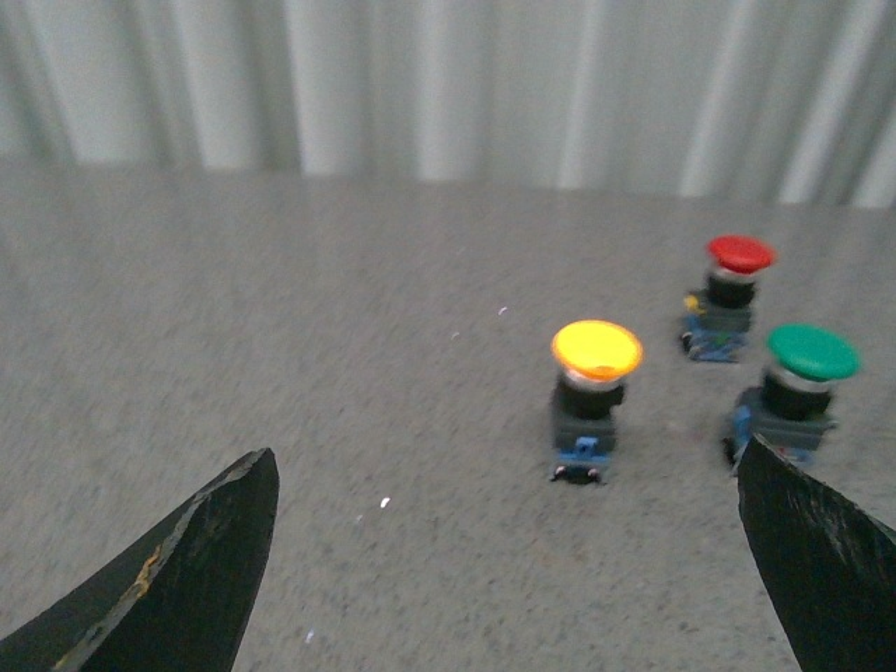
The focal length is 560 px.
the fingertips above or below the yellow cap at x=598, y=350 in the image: Below
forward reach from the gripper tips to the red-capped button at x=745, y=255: 0.228 m
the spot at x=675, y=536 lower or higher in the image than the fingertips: Lower
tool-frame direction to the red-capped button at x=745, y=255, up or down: Down
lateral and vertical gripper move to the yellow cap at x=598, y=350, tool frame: Right: 0.057 m, then down: 0.055 m
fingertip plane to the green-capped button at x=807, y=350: 0.135 m
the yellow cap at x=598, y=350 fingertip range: 0.155 m
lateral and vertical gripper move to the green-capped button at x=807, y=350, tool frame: Right: 0.152 m, then down: 0.057 m
